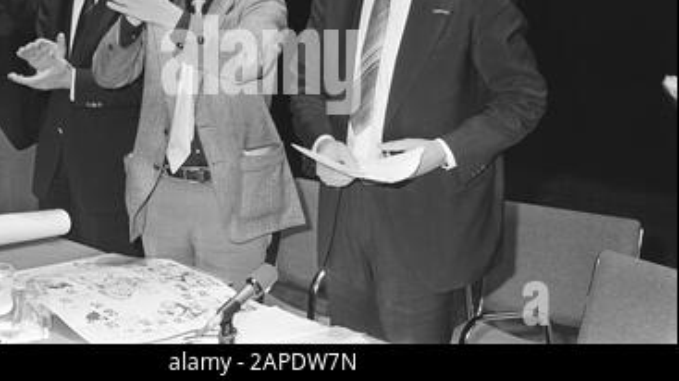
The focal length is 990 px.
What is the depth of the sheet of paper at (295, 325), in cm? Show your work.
Edges: (236, 341), (376, 341)
Real span parallel to the image plane ≈ 26.0 cm
Span in pixels = 376 − 236 = 140 px
Distance from the camera = focal length × real span ÷ span in pixels = 990 × 26.0 ÷ 140 = 183.9 cm
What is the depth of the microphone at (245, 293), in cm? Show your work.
Edges: (274, 265), (215, 327)
Real span parallel to the image plane ≈ 14.7 cm
Span in pixels = √((274 − 215)² + (327 − 265)²) = 86 px
Distance from the camera = focal length × real span ÷ span in pixels = 990 × 14.7 ÷ 86 = 169.2 cm
